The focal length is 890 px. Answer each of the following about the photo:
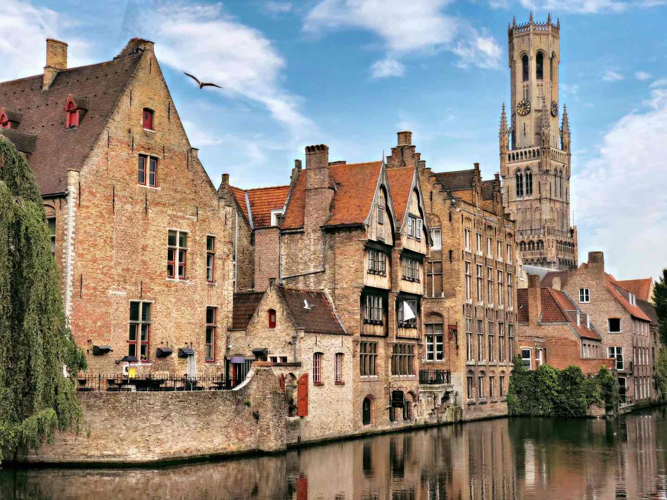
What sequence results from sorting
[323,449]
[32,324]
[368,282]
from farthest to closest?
1. [368,282]
2. [323,449]
3. [32,324]

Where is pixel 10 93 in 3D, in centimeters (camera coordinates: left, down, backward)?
(1537, -746, -4241)

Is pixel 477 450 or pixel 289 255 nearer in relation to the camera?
pixel 477 450

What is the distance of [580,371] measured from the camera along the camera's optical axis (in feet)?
199

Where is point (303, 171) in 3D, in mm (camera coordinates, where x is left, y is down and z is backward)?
(1651, -4271, -48500)

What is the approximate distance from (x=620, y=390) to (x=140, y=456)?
48552 millimetres

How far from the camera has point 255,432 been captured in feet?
114

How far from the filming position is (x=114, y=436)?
102 feet

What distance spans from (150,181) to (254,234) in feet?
29.5

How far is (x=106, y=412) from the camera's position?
102 ft

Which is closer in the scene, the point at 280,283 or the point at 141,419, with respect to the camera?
the point at 141,419

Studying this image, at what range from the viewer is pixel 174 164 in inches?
1604

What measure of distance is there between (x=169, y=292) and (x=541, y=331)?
34.6 m

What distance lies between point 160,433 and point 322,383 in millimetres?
10553

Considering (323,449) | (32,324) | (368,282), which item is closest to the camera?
(32,324)

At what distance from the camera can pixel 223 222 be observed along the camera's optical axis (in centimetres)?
4312

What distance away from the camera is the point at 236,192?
50.2 meters

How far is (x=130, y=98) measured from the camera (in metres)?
38.7

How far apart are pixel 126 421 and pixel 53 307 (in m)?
5.74

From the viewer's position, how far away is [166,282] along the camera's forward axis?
40.0 metres

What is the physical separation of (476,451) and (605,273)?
44.1 meters

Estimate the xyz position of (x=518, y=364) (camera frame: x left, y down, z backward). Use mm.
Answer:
(-13232, 8185, -63906)
